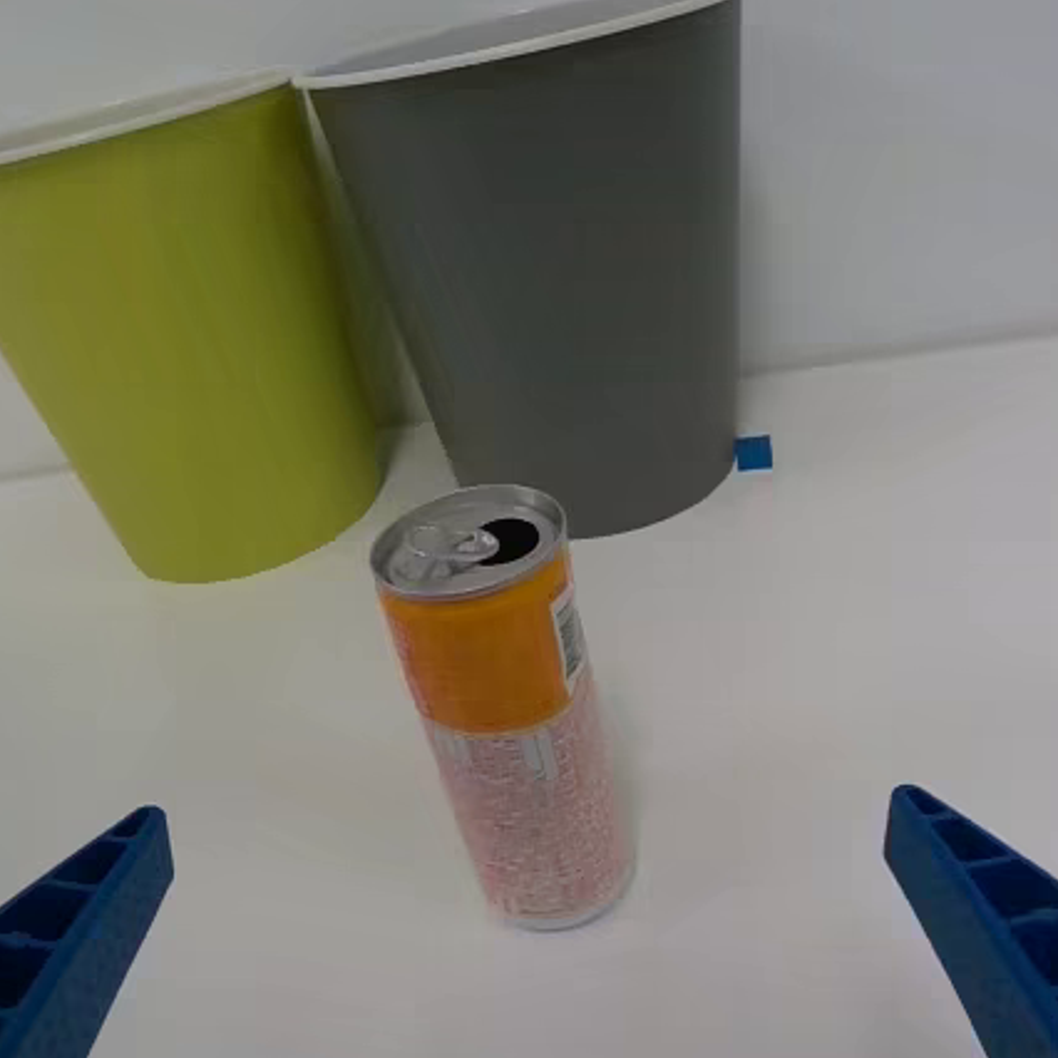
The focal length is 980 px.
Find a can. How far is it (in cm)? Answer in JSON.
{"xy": [505, 701], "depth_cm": 25.1}
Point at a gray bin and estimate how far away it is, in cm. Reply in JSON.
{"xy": [587, 257], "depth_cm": 41.1}
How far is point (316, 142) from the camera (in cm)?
51.8
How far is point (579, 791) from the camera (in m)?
0.276
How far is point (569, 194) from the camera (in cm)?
39.2
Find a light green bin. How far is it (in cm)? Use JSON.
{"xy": [172, 334], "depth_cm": 45.2}
